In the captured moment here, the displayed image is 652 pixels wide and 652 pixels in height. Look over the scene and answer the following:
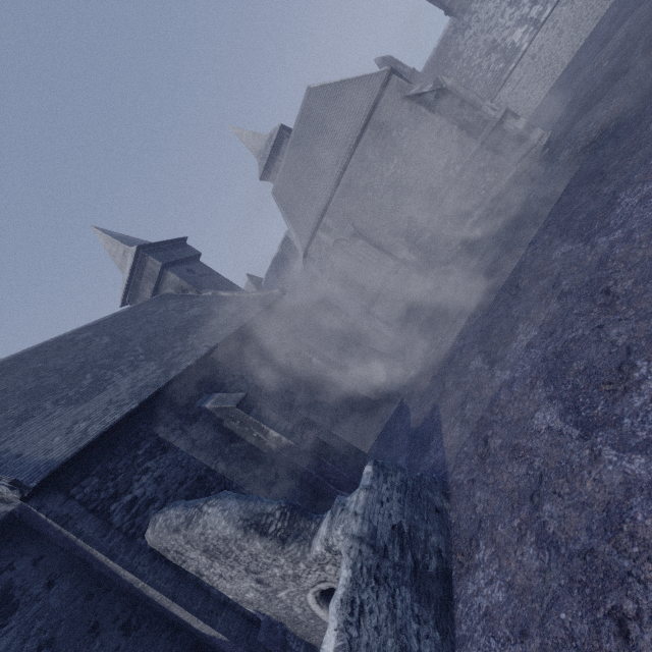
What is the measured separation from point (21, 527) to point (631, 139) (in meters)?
16.2

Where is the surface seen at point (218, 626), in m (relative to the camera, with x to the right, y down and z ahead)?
(-2.15, 6.00, 6.52)

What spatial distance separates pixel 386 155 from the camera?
16.4 meters

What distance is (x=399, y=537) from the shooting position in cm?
505

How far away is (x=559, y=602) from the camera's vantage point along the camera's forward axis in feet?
11.3

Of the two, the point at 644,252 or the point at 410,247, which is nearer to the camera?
the point at 644,252

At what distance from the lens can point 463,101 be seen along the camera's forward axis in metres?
13.6

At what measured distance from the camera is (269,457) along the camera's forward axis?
10.0 metres

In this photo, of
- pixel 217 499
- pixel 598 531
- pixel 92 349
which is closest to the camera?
pixel 598 531

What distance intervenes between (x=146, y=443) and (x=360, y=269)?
1499 cm

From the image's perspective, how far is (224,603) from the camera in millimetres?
6836

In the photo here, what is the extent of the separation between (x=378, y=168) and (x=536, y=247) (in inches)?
401

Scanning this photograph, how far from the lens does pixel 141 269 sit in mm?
19172

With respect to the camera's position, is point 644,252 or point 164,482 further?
point 164,482

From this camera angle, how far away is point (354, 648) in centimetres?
375

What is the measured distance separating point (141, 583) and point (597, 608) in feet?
24.8

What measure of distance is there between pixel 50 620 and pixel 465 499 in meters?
7.87

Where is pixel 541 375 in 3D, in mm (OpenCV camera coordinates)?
(3847, 882, 5820)

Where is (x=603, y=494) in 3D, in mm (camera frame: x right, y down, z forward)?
(3138, 1906, 3686)

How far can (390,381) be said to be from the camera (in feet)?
49.6

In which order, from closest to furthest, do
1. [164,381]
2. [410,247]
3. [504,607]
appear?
[504,607] < [164,381] < [410,247]

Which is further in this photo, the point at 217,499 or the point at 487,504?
the point at 217,499

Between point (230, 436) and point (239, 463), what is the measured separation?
896 millimetres
